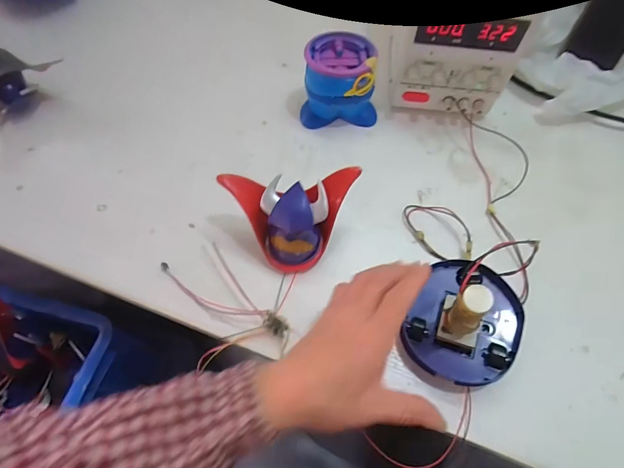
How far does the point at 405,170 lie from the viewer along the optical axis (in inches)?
17.24

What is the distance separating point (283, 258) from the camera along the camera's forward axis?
1.239 feet

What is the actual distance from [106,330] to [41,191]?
184 millimetres

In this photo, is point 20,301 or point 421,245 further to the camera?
point 20,301

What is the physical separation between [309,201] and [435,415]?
0.200 meters

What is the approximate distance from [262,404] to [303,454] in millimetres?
286

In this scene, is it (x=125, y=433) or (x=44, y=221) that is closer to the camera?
(x=125, y=433)

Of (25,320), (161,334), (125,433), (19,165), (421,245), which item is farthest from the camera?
(161,334)

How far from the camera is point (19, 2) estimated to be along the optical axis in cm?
54.9

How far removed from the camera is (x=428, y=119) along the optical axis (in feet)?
1.543

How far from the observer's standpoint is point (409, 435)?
578 millimetres

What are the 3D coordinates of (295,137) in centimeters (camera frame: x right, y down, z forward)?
(-1.9, -12.0, 46.3)

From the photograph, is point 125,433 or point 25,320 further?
point 25,320

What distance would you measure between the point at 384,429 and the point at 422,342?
1.087ft

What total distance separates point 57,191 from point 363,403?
391mm

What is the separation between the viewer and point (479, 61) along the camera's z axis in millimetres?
403

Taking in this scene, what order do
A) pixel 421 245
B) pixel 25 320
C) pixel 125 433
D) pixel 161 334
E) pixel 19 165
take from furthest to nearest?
1. pixel 161 334
2. pixel 25 320
3. pixel 19 165
4. pixel 421 245
5. pixel 125 433

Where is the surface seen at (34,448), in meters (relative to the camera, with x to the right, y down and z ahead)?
(-0.160, 0.125, 0.228)

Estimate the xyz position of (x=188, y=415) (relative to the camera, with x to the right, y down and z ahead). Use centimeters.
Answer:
(-7.8, 11.6, 24.4)

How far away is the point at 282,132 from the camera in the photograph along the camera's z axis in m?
0.464

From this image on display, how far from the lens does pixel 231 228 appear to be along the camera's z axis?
16.16 inches

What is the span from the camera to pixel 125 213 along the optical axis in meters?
0.414

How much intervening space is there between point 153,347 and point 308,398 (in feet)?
1.626
